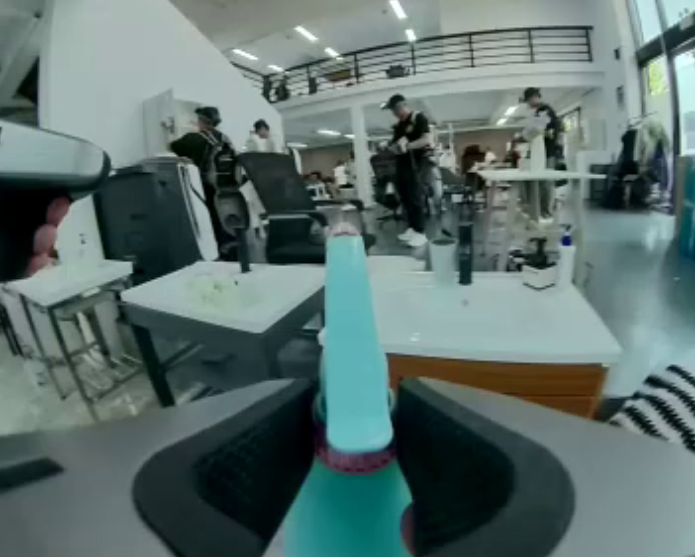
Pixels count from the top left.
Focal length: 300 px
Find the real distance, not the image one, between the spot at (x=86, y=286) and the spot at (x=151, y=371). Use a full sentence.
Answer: The real-world distance between the spot at (x=86, y=286) and the spot at (x=151, y=371) is approximately 48 centimetres.
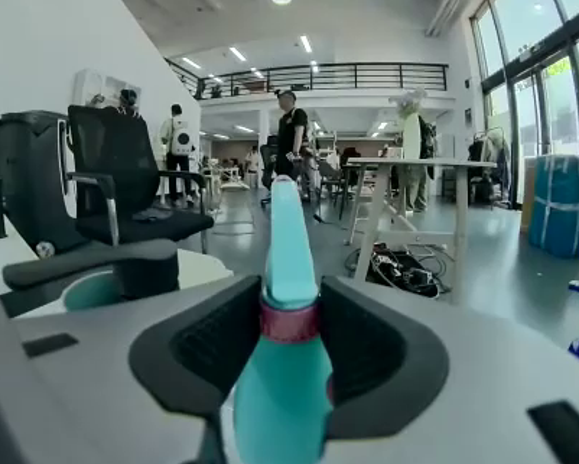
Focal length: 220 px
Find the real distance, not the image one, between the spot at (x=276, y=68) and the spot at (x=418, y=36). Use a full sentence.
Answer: The real-world distance between the spot at (x=276, y=68) and the spot at (x=418, y=36) is approximately 408 centimetres.
